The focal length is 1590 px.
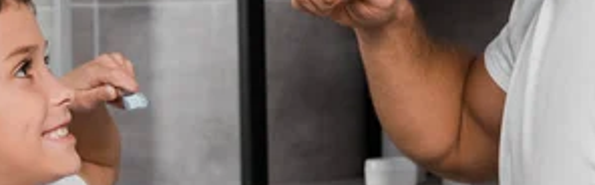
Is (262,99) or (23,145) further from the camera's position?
(262,99)

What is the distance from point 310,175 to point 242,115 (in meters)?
0.18

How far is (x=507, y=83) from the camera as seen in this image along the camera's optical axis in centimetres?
159

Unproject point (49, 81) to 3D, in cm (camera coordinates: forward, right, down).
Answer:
(152, -24, -1)

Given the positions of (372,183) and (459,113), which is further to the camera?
(372,183)

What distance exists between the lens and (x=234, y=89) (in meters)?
2.25

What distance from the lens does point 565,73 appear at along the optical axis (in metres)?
1.25

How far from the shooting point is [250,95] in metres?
2.18

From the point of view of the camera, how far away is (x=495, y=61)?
5.28ft

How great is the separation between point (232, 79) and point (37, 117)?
0.76 metres

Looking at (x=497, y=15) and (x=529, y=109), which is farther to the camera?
(x=497, y=15)

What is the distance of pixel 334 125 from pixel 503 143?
100 centimetres

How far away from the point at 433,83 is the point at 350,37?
0.76 meters

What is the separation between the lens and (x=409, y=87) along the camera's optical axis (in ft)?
5.31

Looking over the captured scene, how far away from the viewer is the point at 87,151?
68.2 inches

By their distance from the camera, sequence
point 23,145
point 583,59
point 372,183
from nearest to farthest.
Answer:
1. point 583,59
2. point 23,145
3. point 372,183

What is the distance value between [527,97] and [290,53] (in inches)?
37.8

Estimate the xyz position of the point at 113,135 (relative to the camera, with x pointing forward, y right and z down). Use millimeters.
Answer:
(1729, -201, 47)

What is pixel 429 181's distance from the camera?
231 centimetres

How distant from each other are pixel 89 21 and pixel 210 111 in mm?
265

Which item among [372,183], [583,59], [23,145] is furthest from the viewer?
[372,183]

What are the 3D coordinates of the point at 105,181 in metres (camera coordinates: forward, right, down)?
(1.73, -0.21, 0.10)

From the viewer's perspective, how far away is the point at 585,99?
121 centimetres
